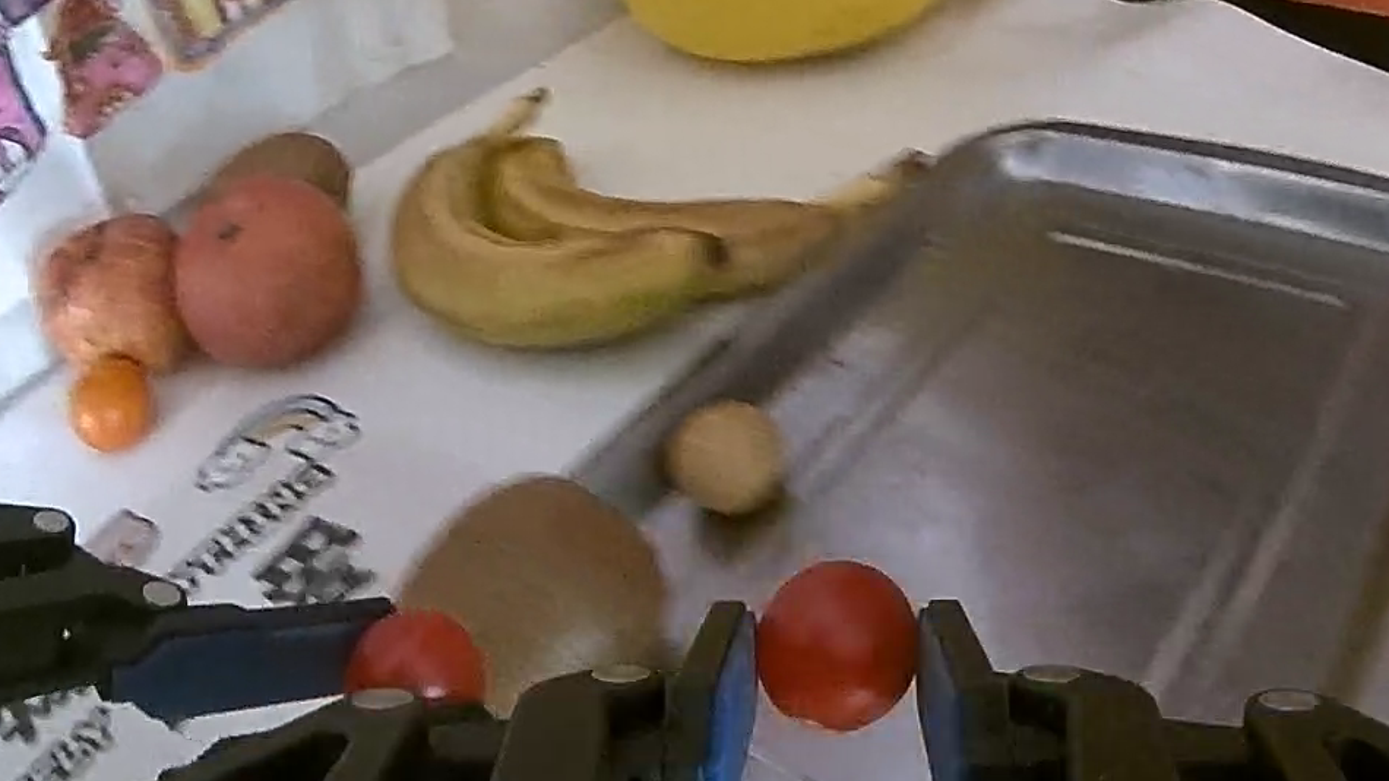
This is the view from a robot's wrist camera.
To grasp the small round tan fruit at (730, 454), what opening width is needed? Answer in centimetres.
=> ~3.0cm
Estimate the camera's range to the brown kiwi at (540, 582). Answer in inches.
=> ~8.4in
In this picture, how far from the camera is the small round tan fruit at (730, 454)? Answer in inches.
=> ~10.5in
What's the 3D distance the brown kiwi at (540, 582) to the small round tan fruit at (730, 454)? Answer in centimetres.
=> ~6.8cm
